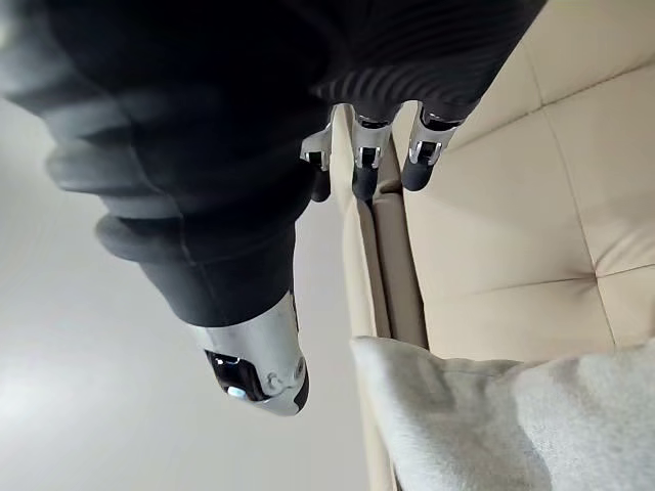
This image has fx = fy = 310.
Comparing how far the surface at (x=48, y=36) and the surface at (x=461, y=49) are from the camera, the nearer is the surface at (x=48, y=36).
Of the surface at (x=203, y=261) and the surface at (x=376, y=132), the one farther from the camera is the surface at (x=376, y=132).
Relative to the camera, the surface at (x=157, y=43) sits at a depth of four centimetres.
